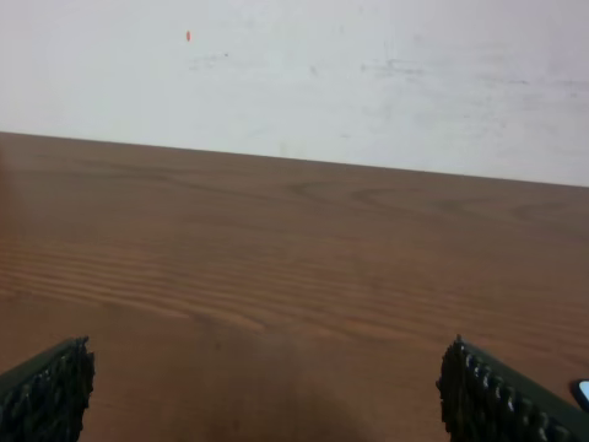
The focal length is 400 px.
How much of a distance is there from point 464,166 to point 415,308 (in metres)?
0.33

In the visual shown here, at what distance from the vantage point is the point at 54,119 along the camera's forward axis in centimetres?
60.2

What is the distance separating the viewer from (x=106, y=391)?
0.26 m

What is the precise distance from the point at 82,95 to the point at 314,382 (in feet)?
1.77

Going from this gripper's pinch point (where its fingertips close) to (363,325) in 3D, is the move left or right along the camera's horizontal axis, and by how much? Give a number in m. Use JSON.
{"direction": "right", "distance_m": 0.063}

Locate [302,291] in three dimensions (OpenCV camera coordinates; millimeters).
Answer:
(7, 64, 363)

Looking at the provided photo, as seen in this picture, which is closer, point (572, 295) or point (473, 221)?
point (572, 295)

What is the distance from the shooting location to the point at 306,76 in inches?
21.75

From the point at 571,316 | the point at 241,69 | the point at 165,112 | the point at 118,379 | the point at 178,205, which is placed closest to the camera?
the point at 118,379

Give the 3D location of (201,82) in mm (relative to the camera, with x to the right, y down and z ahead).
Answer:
(-133, -197, 563)

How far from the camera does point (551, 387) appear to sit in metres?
0.30

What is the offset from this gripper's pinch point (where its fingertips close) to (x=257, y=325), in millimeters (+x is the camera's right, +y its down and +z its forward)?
(-24, 51, 227)

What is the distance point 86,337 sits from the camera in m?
0.29

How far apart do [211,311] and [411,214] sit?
28.3 centimetres

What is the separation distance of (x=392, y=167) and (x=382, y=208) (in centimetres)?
13.1

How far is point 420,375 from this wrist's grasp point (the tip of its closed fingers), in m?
0.24

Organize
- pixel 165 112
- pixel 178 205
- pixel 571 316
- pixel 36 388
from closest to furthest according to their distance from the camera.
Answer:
pixel 36 388
pixel 571 316
pixel 178 205
pixel 165 112

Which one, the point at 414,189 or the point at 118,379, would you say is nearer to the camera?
the point at 118,379

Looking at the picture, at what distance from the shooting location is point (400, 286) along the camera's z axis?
380 millimetres

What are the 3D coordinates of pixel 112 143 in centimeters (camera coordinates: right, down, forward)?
(-29.0, -12.4, 61.6)

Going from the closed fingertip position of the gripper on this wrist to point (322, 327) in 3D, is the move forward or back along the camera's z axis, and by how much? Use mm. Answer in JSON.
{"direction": "forward", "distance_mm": 232}

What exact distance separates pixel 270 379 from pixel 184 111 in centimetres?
43.6

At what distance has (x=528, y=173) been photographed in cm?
60.7

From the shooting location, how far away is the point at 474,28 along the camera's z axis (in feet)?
1.69

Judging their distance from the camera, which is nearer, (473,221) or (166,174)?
(473,221)

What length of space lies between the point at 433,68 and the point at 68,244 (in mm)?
494

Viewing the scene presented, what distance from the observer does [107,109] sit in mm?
590
